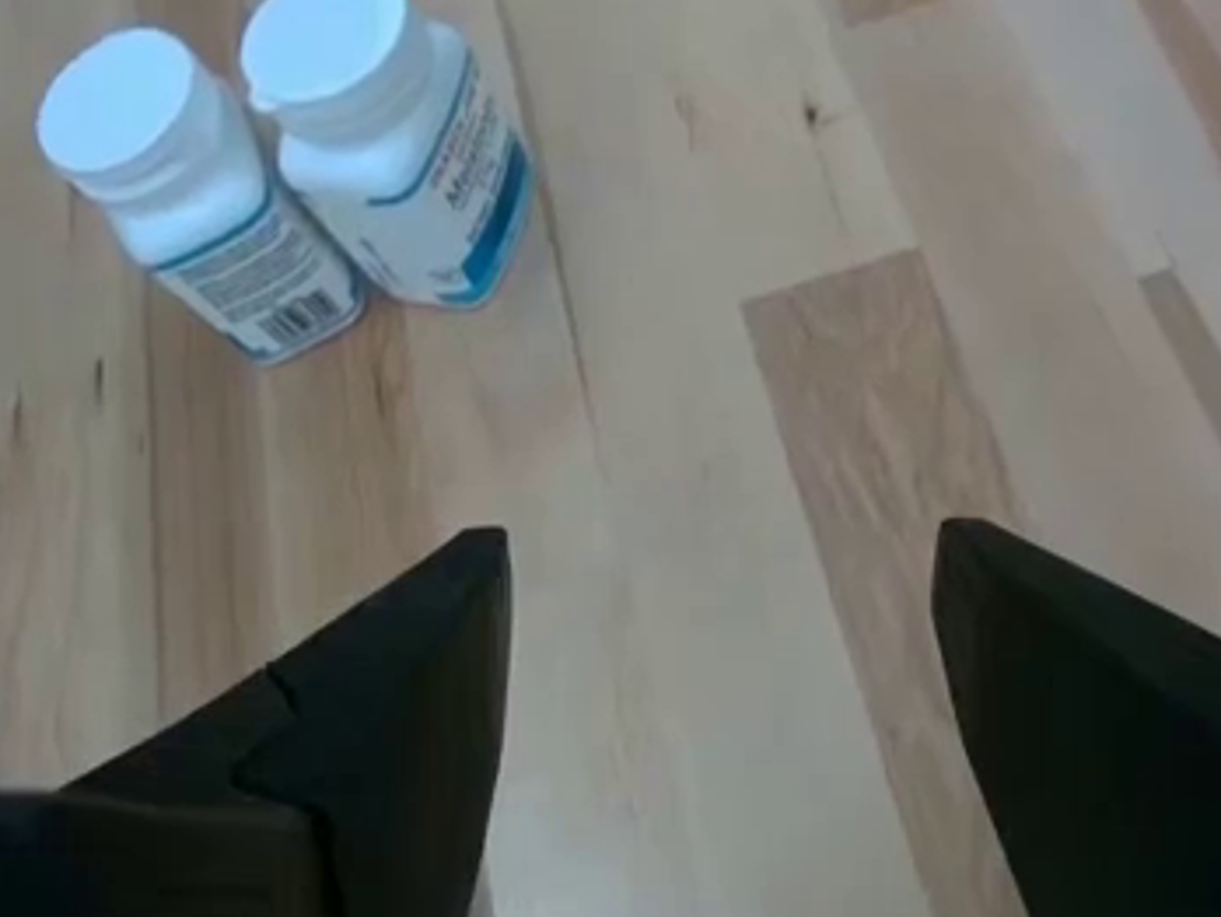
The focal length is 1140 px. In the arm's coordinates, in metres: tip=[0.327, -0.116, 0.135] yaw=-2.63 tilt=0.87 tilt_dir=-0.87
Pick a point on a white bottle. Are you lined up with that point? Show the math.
White bottle: pixel (141, 127)
Spot straight below the gripper: (821, 798)
Gap right in the image: about -0.128 m
Gap up in the image: about 0.130 m
Image right, in the arm's axes = (cos(yaw), sin(yaw)) = (cos(-2.63), sin(-2.63)) = (-0.872, -0.490)
Image up, in the arm's axes = (-sin(yaw), cos(yaw)) = (0.490, -0.872)
Move = gap right * image right + gap up * image up = -0.128 * (-0.872, -0.490) + 0.130 * (0.490, -0.872) = (0.175, -0.051) m
Target = tip + move = (0.327, -0.116) + (0.175, -0.051) = (0.502, -0.167) m
Distance to move = sqrt(0.175^2 + (-0.051)^2) = 0.182 m
Lined up (within 0.02 m)? 0.182 >= 0.02, so no
